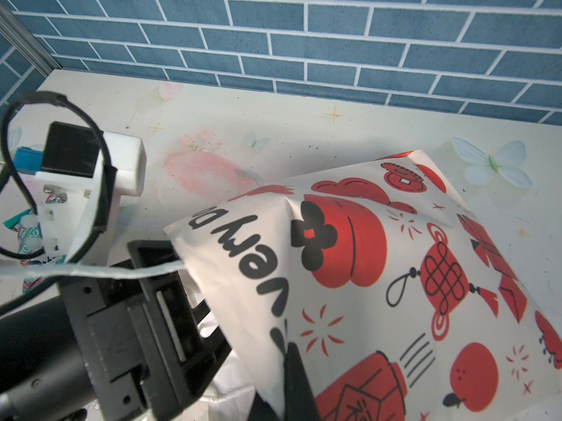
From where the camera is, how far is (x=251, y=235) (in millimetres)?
102

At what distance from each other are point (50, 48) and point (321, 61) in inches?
23.69

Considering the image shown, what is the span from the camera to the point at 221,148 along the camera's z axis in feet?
1.359

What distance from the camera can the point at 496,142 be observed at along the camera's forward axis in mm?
376

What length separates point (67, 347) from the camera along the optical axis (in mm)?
100

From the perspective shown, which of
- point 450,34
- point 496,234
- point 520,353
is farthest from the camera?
point 450,34

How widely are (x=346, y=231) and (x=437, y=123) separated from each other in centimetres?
37.3

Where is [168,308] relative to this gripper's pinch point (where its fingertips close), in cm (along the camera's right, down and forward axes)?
(-4.7, -1.4, 0.8)

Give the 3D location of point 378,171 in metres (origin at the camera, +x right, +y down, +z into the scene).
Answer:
(0.085, -0.032, 0.210)

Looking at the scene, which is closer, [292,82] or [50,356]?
[50,356]

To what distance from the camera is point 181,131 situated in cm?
43.7

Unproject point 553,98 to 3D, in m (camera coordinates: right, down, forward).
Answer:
(0.422, -0.163, 0.375)

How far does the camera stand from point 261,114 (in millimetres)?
439

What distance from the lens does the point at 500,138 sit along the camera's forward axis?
37.9cm

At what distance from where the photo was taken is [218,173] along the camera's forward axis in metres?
0.393

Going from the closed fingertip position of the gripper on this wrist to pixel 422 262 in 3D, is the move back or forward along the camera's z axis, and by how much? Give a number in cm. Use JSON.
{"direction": "forward", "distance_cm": 5.5}

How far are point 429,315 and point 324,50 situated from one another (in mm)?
402

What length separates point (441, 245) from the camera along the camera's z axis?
0.159 meters

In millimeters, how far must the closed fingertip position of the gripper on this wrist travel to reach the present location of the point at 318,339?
25

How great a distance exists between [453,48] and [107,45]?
2.067 feet

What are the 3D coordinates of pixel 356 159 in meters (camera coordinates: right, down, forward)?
(0.121, -0.076, 0.385)

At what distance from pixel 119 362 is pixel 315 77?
0.466m

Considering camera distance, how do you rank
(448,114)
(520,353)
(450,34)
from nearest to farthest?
1. (520,353)
2. (450,34)
3. (448,114)

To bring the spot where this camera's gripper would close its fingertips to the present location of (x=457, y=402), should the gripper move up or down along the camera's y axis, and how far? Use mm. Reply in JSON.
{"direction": "down", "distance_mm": 49}

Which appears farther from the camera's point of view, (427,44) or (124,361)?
(427,44)

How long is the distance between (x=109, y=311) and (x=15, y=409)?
4.3 centimetres

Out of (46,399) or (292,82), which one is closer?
(46,399)
